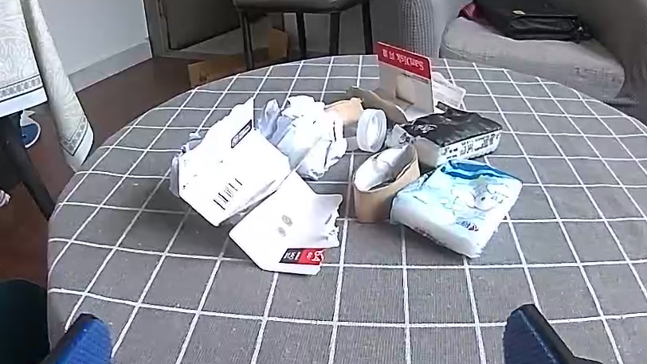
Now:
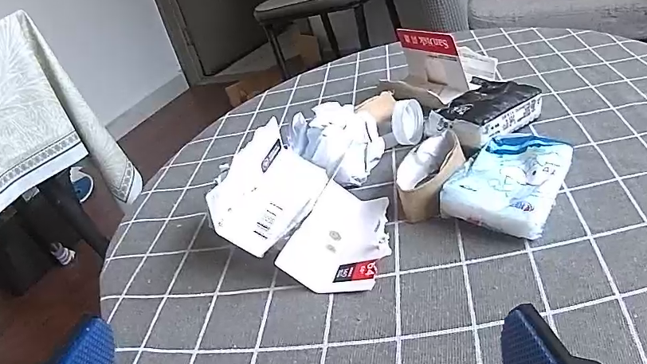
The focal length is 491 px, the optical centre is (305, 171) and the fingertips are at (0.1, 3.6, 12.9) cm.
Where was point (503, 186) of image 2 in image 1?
[452, 205]
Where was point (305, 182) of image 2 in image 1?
[270, 165]
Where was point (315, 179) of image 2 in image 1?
[279, 164]
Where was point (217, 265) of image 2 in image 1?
[168, 228]
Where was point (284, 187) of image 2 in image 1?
[248, 166]
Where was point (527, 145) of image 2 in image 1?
[480, 173]
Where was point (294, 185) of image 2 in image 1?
[258, 166]
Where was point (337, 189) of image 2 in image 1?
[296, 178]
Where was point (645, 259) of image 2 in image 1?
[572, 295]
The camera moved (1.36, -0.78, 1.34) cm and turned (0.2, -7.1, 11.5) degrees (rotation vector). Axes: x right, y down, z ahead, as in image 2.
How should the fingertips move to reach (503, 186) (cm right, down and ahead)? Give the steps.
Match in image 1: (452, 205)
Lens distortion: too large to triangulate
Depth by eye ≈ 23.7 cm
Right of the camera ≈ 10.2 cm
Down from the camera ≈ 0.8 cm
Offset = (right, down, depth) - fingertips = (10.2, 0.8, 23.7) - (0.1, 3.6, 12.9) = (10.1, -2.8, 10.8) cm
Between the fingers? no
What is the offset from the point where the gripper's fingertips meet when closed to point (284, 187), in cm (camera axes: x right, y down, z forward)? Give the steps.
Match in image 1: (248, 166)
Lens distortion: small
With the camera's turn undone = (248, 166) rotated by (-0.2, 7.1, -11.5) degrees = (309, 173)
Shift in x = 309 - 284 = 25 px
Pixels from centre = 309 - 305 = 4 px
Depth = (focal length * move right - pixels from centre * move ahead) / shift = (491 * 1.36 - 4 * 1.34) / 25 = (667.76 - 5.36) / 25 = 662.4 / 25 = 26.5 cm
Right of the camera = (x - centre x) * depth / focal length = (284 - 305) * 26.5 / 491 = -1.1 cm
Down from the camera = (y - centre y) * depth / focal length = (187 - 171) * 26.5 / 491 = 0.9 cm
Offset = (right, down, depth) - fingertips = (-1.1, 0.9, 26.5) - (0.1, 3.6, 12.9) = (-1.2, -2.7, 13.6) cm
Between the fingers? no
